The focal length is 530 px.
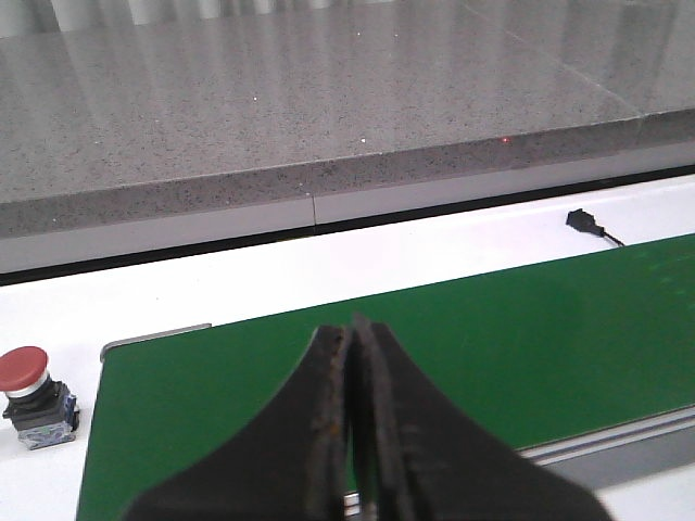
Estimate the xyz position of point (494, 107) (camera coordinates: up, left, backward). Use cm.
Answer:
(15.2, -17.2, -63.1)

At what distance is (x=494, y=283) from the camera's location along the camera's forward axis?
423 mm

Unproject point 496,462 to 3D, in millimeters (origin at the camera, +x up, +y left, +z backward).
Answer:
(-28, -18, -66)

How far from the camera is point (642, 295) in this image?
0.403m

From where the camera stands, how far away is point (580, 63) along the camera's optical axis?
734 millimetres

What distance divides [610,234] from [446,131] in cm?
20.9

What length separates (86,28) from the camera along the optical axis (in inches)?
39.70

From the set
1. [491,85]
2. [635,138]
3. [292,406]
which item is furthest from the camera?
[491,85]

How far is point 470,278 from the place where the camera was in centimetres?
42.9

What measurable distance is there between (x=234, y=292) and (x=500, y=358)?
280 mm

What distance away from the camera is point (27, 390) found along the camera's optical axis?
1.214ft

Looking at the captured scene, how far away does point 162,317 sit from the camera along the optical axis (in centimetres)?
51.2

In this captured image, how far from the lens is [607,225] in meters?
0.596

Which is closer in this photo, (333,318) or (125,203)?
(333,318)

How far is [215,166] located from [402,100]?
0.254 meters

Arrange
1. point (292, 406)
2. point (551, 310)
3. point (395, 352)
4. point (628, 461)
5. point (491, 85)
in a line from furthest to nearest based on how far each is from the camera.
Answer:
point (491, 85) → point (551, 310) → point (628, 461) → point (395, 352) → point (292, 406)

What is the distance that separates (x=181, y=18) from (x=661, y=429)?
40.43 inches

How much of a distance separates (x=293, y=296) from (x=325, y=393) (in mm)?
445

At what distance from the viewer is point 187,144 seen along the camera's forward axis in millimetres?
594

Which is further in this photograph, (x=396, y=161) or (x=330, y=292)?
(x=396, y=161)

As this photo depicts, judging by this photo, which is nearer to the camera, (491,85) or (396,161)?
(396,161)

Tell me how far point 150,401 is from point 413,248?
0.320 metres

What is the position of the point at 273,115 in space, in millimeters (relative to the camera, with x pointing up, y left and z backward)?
(147, 92, -648)
